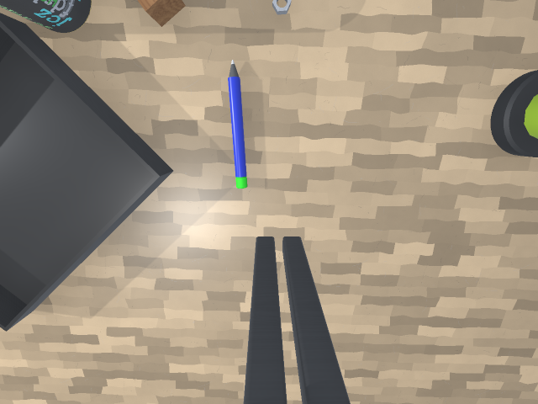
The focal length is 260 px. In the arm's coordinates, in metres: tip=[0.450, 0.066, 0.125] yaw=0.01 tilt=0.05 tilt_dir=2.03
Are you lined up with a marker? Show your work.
Marker: pixel (237, 127)
Where the gripper would land: (274, 183)
Error right in the picture ~ -0.040 m
Error up in the picture ~ 0.063 m
Picture right, in the arm's axes = (cos(yaw), sin(yaw)) = (cos(0.01), sin(0.01)) = (1.000, 0.010)
Picture up, in the arm's axes = (-sin(yaw), cos(yaw)) = (-0.010, 1.000)
Move = error right * picture right + error up * picture up = -0.040 * (1.000, 0.010) + 0.063 * (-0.010, 1.000) = (-0.041, 0.063) m
New position = tip + move = (0.450, 0.066) + (-0.041, 0.063) = (0.409, 0.129) m
Length of the move = sqrt((-0.041)**2 + 0.063**2) = 0.075 m
Lined up (within 0.02 m)? 0.075 >= 0.02, so no
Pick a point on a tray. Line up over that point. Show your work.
Tray: pixel (58, 171)
Where the gripper would land: (274, 183)
Error right in the picture ~ -0.252 m
Error up in the picture ~ 0.015 m
Picture right, in the arm's axes = (cos(yaw), sin(yaw)) = (cos(0.01), sin(0.01)) = (1.000, 0.010)
Picture up, in the arm's axes = (-sin(yaw), cos(yaw)) = (-0.010, 1.000)
Move = error right * picture right + error up * picture up = -0.252 * (1.000, 0.010) + 0.015 * (-0.010, 1.000) = (-0.252, 0.012) m
New position = tip + move = (0.450, 0.066) + (-0.252, 0.012) = (0.198, 0.078) m
Length of the move = sqrt((-0.252)**2 + 0.012**2) = 0.252 m
Lined up before moving (within 0.02 m)? 0.252 >= 0.02, so no
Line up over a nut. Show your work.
Nut: pixel (281, 9)
Where the gripper would land: (274, 183)
Error right in the picture ~ 0.005 m
Error up in the picture ~ 0.175 m
Picture right, in the arm's axes = (cos(yaw), sin(yaw)) = (cos(0.01), sin(0.01)) = (1.000, 0.010)
Picture up, in the arm's axes = (-sin(yaw), cos(yaw)) = (-0.010, 1.000)
Move = error right * picture right + error up * picture up = 0.005 * (1.000, 0.010) + 0.175 * (-0.010, 1.000) = (0.003, 0.175) m
New position = tip + move = (0.450, 0.066) + (0.003, 0.175) = (0.453, 0.241) m
Length of the move = sqrt(0.003**2 + 0.175**2) = 0.175 m
Lined up before moving (within 0.02 m)? 0.175 >= 0.02, so no
